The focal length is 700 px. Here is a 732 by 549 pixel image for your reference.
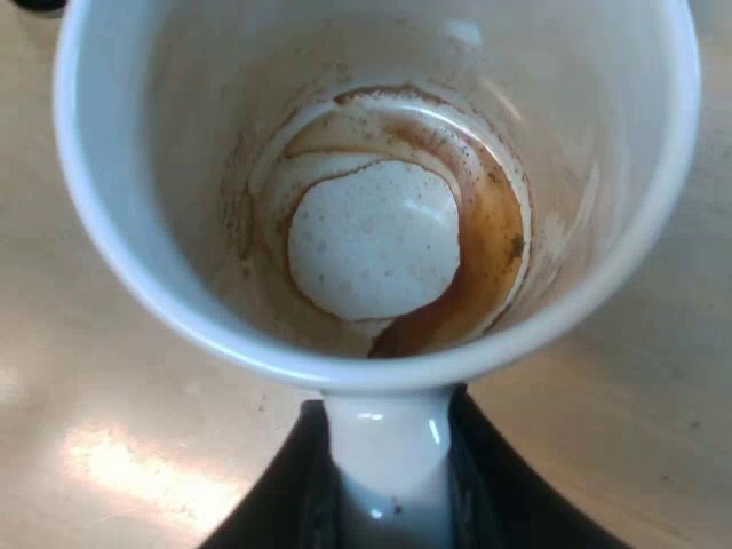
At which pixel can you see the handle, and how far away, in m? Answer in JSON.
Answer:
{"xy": [389, 503], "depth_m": 0.093}

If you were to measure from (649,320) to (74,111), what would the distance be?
268mm

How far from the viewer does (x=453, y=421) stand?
9.9 cm

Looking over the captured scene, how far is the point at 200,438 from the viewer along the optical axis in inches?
12.44

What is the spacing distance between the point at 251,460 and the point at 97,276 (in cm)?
11.5

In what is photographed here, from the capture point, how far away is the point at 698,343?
0.302 metres

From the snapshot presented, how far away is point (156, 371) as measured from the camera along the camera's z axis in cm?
32.4

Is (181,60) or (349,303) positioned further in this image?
(349,303)

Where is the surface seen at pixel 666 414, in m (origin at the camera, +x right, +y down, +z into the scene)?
(0.123, 0.054, 0.298)

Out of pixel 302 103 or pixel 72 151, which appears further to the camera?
pixel 302 103

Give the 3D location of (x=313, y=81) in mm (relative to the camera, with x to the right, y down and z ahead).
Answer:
(-14, -45, 152)

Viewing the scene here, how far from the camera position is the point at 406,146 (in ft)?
0.544

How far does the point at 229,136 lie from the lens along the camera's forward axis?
0.467 ft

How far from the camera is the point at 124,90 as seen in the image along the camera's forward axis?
0.104 m

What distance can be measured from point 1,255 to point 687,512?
1.090 feet

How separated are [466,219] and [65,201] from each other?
0.817ft

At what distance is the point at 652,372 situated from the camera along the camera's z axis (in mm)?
302

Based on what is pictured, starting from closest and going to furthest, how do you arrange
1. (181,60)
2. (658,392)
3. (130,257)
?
1. (130,257)
2. (181,60)
3. (658,392)
